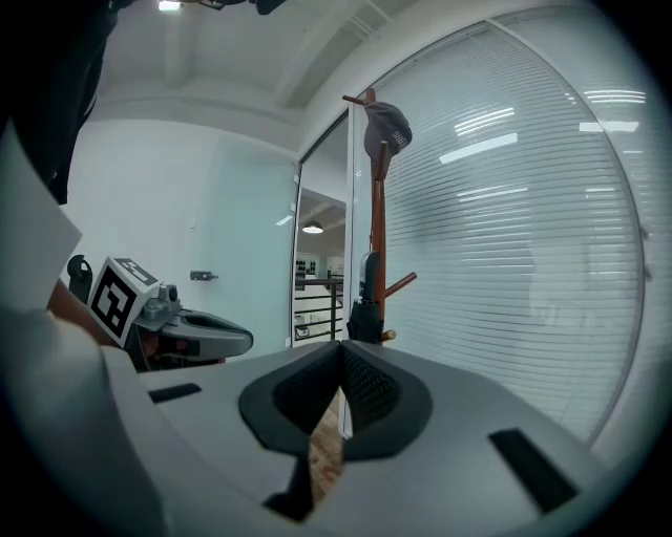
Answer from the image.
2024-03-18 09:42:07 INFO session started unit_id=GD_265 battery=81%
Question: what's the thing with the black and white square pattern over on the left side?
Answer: it's a hand-held gripper device with a marker cube on it.

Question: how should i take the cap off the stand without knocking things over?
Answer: lift it gently straight up off the peg

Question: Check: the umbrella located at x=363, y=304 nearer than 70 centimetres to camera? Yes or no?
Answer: Yes

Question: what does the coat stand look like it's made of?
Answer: it looks like reddish-brown wood.

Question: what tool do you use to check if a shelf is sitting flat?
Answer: a spirit level

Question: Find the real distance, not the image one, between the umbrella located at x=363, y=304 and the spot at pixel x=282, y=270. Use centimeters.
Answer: ~129 centimetres

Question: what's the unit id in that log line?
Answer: GD_265

